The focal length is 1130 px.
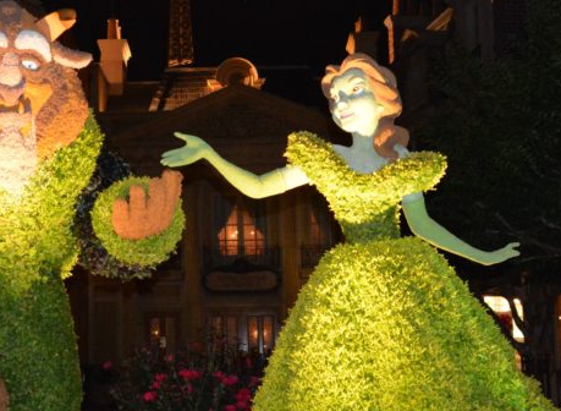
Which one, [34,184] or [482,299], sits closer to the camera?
[34,184]

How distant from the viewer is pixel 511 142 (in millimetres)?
14352

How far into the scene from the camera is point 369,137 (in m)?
6.27

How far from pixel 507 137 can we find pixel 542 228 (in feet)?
5.52

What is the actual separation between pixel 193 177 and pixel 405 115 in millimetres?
6193

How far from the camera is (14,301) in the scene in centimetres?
623

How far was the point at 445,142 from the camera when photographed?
1696cm

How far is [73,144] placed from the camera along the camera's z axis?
255 inches

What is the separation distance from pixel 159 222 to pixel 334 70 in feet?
4.43

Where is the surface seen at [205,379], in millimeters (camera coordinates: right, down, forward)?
(-672, 1563, 10150)

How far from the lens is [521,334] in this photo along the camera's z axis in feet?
81.0

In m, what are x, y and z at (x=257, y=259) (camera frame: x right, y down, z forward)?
(-0.69, 1.58, 33.00)

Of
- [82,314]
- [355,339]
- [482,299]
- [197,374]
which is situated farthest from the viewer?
[82,314]

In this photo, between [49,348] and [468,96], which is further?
[468,96]

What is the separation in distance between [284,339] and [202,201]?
90.1 feet

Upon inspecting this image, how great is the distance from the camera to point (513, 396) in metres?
5.56

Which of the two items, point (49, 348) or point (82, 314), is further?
point (82, 314)

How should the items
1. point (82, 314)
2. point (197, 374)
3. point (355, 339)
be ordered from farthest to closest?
point (82, 314), point (197, 374), point (355, 339)

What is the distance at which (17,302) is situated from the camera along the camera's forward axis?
20.4ft

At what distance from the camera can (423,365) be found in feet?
17.5

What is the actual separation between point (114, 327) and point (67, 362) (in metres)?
26.1

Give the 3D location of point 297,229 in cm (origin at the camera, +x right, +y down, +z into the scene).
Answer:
(49, 70, 3328)

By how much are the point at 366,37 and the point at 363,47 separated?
0.34 metres
